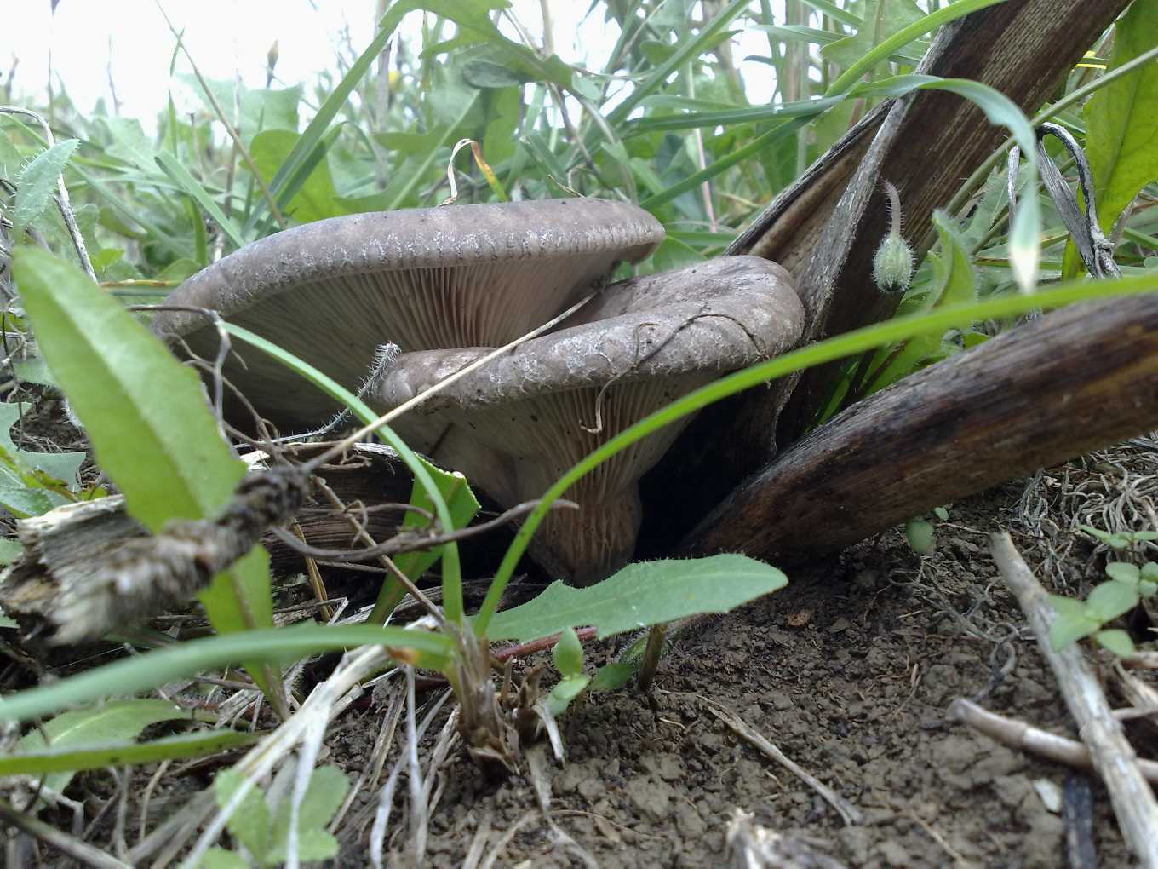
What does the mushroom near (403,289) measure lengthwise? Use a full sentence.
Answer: At its longest, the mushroom near (403,289) measures roughly 3.9 inches.
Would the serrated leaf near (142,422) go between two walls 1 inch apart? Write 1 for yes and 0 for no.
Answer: 1
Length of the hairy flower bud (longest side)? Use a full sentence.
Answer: Based on the photo, the length of the hairy flower bud is estimated at 0.7 inches.
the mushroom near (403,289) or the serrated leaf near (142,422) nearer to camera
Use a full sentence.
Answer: When the mushroom near (403,289) and the serrated leaf near (142,422) are compared by distance to the camera, the closer is the serrated leaf.
